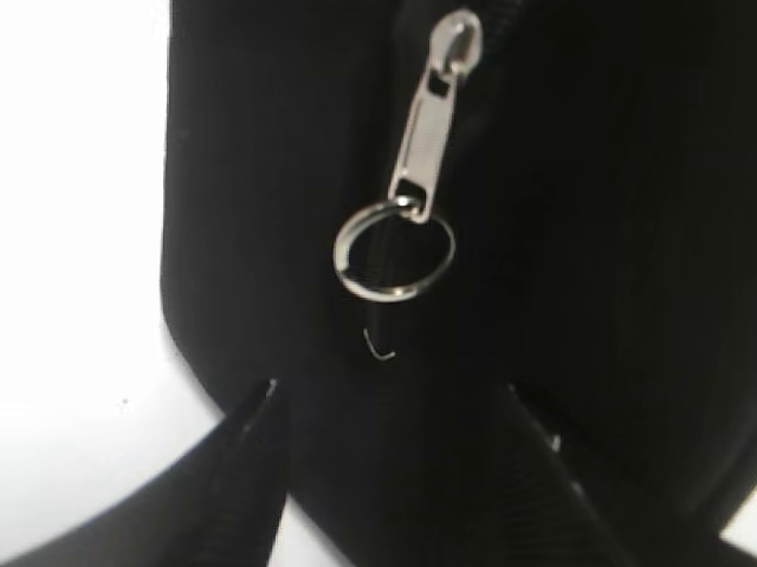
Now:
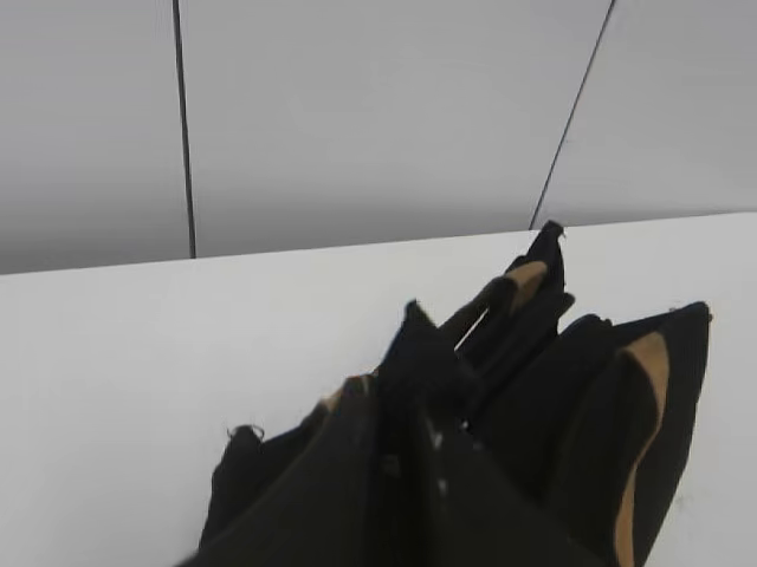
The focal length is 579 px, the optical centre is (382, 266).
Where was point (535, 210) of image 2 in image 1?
out of view
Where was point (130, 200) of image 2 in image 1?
out of view
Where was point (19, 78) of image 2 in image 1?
out of view
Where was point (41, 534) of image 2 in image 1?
out of view
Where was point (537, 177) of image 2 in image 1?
out of view
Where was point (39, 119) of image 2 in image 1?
out of view
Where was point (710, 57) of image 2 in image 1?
out of view
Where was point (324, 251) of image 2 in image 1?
out of view
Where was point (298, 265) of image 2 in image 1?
out of view
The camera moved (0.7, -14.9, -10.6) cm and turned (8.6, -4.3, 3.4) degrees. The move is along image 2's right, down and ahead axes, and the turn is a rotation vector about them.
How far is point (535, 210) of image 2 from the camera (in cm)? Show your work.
In image 1: out of view, so can't triangulate
Depth by eye ≈ 65.9 cm
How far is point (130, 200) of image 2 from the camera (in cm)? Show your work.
In image 1: out of view, so can't triangulate
Depth by eye ≈ 53.0 cm
